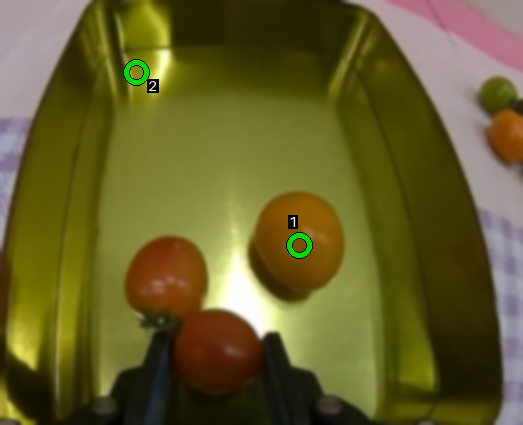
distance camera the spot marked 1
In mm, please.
Estimated at 122 millimetres.
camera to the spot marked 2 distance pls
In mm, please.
I'd estimate 189 millimetres.
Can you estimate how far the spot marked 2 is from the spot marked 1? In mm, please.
Around 151 millimetres.
